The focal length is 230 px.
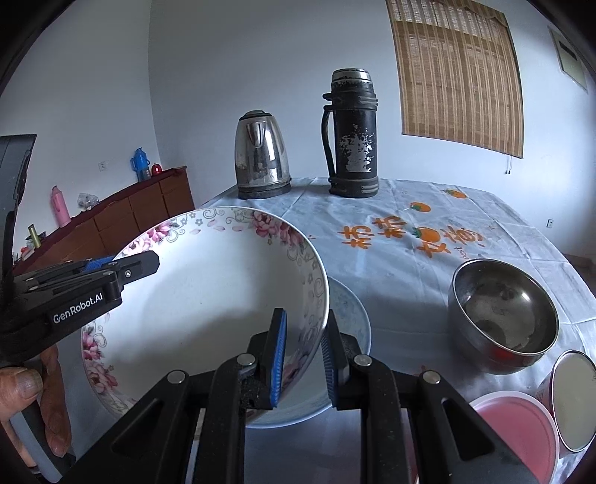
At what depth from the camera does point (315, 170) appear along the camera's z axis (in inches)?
71.30

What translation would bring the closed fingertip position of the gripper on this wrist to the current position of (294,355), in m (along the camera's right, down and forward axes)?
(-0.004, 0.014, -0.019)

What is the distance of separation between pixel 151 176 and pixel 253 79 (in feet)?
4.682

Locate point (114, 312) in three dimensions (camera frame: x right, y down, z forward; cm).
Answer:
(-14.0, 4.3, 12.8)

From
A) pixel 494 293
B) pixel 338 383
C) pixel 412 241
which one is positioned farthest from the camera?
pixel 412 241

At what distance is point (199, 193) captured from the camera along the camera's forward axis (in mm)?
2293

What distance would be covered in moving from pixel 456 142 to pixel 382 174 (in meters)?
0.705

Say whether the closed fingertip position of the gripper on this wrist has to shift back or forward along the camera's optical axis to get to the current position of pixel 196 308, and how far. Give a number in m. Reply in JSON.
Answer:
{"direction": "forward", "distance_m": 0.021}

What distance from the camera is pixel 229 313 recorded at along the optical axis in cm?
14.6

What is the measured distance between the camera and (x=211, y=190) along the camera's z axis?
2.218 m

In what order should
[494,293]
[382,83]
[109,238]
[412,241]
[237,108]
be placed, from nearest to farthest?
[494,293]
[412,241]
[382,83]
[109,238]
[237,108]

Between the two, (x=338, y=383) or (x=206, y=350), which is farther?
(x=206, y=350)

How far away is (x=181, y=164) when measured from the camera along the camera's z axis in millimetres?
2151

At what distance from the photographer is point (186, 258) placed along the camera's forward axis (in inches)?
7.00

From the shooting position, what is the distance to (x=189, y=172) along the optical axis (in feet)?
7.158

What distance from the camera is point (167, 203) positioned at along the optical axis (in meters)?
1.989

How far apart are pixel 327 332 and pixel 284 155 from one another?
603 millimetres

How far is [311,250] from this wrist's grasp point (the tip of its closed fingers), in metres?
0.042

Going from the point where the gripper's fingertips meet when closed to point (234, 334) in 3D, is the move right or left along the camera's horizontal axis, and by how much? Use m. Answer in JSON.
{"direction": "left", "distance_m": 0.043}

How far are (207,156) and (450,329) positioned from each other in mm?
2394

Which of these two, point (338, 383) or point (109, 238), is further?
point (109, 238)

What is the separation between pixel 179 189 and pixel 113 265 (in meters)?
2.442

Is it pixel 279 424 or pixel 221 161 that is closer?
pixel 279 424

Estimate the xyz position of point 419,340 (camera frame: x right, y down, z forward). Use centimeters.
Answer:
(11.5, 8.1, 18.8)

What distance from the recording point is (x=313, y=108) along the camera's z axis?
152.9 cm

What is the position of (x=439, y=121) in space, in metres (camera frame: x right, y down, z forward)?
(1.073, -1.042, 1.298)

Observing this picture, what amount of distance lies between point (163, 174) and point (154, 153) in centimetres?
52.0
